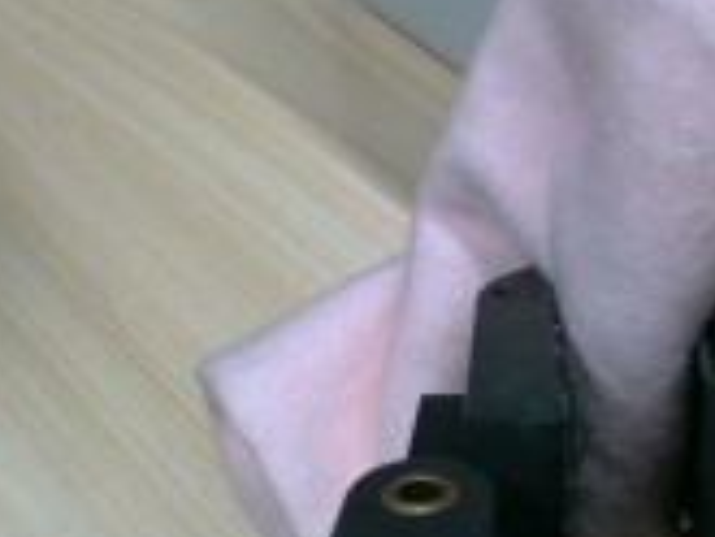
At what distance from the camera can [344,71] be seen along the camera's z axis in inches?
11.07

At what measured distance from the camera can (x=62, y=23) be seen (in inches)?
12.59

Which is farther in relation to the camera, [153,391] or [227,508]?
[153,391]

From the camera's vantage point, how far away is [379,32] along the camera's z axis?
0.29 metres

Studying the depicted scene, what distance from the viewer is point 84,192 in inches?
10.95

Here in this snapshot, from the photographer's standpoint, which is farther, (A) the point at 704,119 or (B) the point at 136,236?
(B) the point at 136,236

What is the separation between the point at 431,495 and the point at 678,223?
31mm

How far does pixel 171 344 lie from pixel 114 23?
0.12 metres

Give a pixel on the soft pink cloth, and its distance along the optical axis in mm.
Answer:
[595,227], 83 mm

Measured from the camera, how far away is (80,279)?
262mm

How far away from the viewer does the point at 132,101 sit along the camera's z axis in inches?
11.56

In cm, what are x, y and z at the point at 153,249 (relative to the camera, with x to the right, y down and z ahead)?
(-5.2, -0.5, 26.2)

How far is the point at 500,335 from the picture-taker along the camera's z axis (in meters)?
0.08

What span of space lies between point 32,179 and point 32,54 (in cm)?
5.1

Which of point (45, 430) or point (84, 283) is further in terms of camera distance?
point (84, 283)

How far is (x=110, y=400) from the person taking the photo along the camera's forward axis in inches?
9.45

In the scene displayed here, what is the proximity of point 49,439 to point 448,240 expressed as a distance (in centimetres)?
16.7

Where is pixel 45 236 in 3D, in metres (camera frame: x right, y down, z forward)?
(-0.082, -0.009, 0.273)
